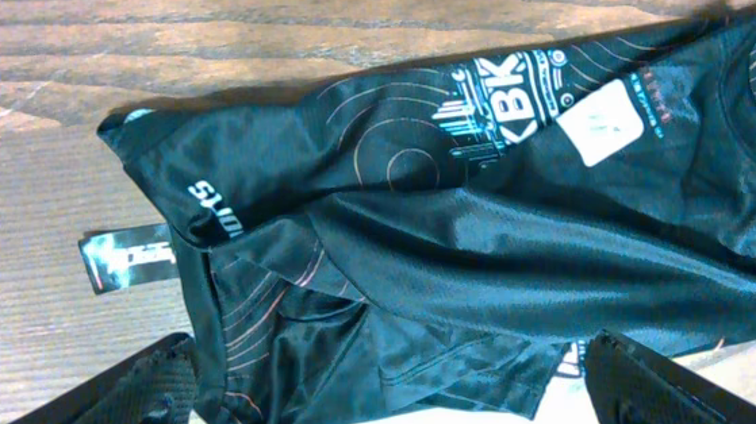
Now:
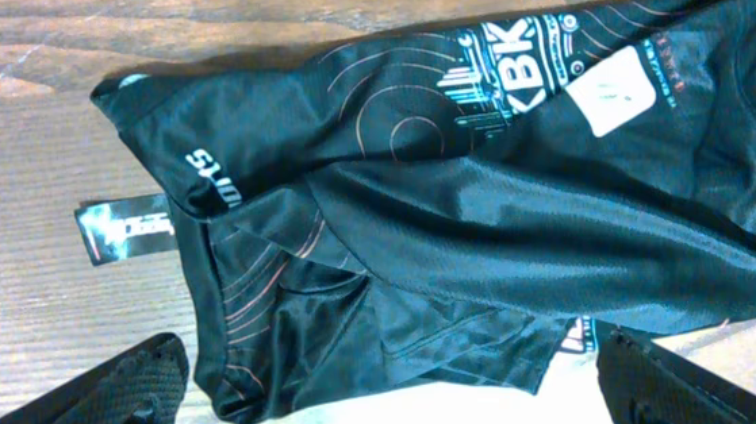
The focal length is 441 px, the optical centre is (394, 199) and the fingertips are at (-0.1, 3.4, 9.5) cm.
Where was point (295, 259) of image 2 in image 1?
[294, 287]
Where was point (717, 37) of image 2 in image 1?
[700, 71]
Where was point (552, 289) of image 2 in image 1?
[548, 315]
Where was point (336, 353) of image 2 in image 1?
[334, 379]
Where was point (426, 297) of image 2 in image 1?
[423, 324]
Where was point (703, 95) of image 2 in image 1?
[689, 126]
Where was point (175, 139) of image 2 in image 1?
[178, 171]
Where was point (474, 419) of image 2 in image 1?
out of view
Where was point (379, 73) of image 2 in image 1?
[375, 107]
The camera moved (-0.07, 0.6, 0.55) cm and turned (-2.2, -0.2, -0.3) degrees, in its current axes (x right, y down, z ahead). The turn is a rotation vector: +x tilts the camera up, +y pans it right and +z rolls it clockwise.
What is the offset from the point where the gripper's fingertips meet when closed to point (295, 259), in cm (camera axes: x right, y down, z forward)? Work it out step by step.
Match in image 1: (294, 287)
Lens distortion: small
With the camera's turn undone = (294, 287) rotated by (2.2, 0.2, 0.3) degrees = (296, 269)
Disparity in y = 269 - 259 = 10 px
Pixels from centre = 269 - 199 = 70 px
Depth = (focal length * move down - pixels from centre * move ahead) / disparity = (441 * 0.6 - 70 * 0.55) / 10 = (264.6 - 38.5) / 10 = 226.1 / 10 = 22.6 cm
Right of the camera = (x - centre x) * depth / focal length = (295 - 394) * 22.6 / 441 = -5.1 cm
Down from the camera = (y - centre y) * depth / focal length = (259 - 199) * 22.6 / 441 = 3.1 cm
From the fingertips = (right, down, depth) - fingertips = (-5.1, 3.1, 22.6) - (-0.1, 3.4, 9.5) = (-5.0, -0.3, 13.1) cm
Is that point where the fingertips would close? no
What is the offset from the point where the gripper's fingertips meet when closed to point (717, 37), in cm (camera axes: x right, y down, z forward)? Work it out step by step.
Match in image 1: (700, 71)
Lens distortion: small
With the camera's turn undone = (700, 71) rotated by (2.2, 0.2, 0.3) degrees = (707, 54)
Disparity in y = 54 - 37 = 17 px
Pixels from centre = 54 - 199 = -145 px
Depth = (focal length * move down - pixels from centre * move ahead) / disparity = (441 * 0.6 - (-145) * 0.55) / 17 = (264.6 - (-79.75)) / 17 = 344.35 / 17 = 20.3 cm
Right of the camera: about 15.1 cm
Down from the camera: about -7.6 cm
From the fingertips = (right, down, depth) - fingertips = (15.1, -7.6, 20.3) - (-0.1, 3.4, 9.5) = (15.2, -11.0, 10.8) cm
Is that point where the fingertips would close? no
